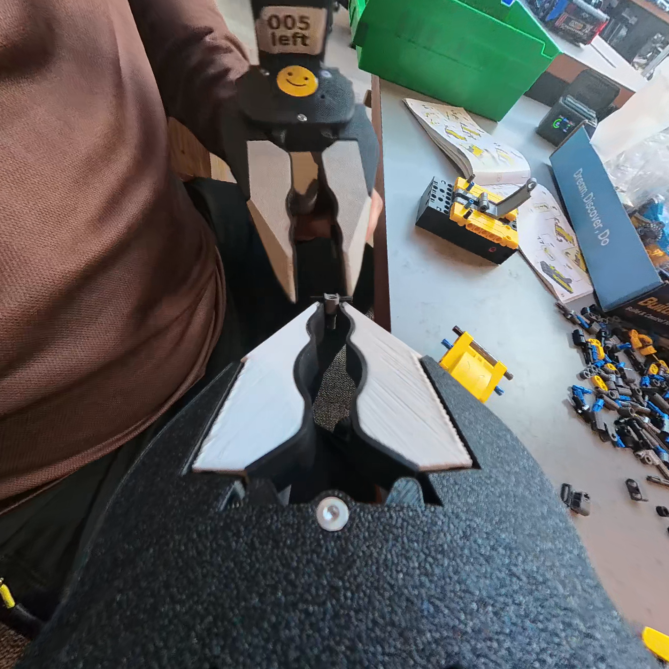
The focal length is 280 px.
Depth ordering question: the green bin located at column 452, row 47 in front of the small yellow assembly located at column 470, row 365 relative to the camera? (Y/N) N
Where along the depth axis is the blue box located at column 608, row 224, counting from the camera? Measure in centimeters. Looks like 33.9 cm.
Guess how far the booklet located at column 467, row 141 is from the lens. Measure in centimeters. Somewhere near 38.4 cm.
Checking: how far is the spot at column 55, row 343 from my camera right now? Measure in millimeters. Approximately 141 mm.
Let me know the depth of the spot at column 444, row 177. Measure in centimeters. 35.7 cm, roughly.
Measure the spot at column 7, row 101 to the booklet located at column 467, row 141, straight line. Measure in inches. Close to 17.6 in.
